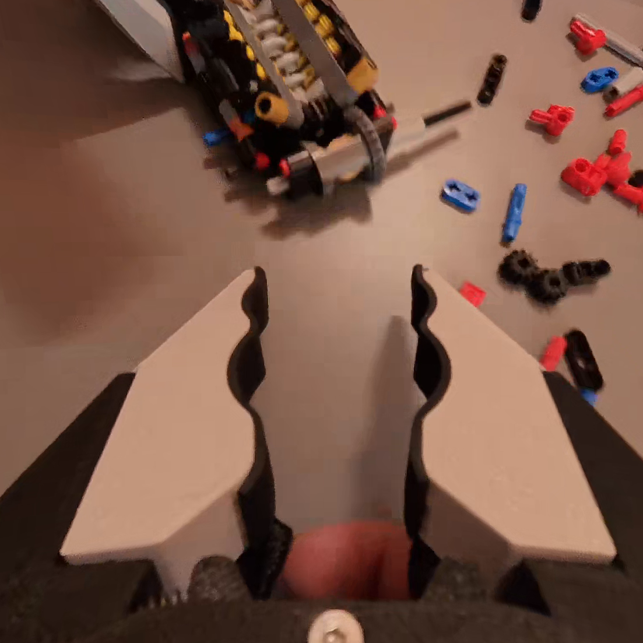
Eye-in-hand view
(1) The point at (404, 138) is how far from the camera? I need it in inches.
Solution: 6.9 inches.
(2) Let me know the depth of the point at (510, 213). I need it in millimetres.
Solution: 174 millimetres.
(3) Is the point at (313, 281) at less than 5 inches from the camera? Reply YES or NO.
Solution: NO.
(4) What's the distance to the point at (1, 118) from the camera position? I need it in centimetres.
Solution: 18.2 centimetres.
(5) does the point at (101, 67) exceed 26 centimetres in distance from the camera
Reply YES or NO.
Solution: NO.
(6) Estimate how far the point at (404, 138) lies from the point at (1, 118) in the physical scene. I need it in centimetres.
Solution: 15.3 centimetres.
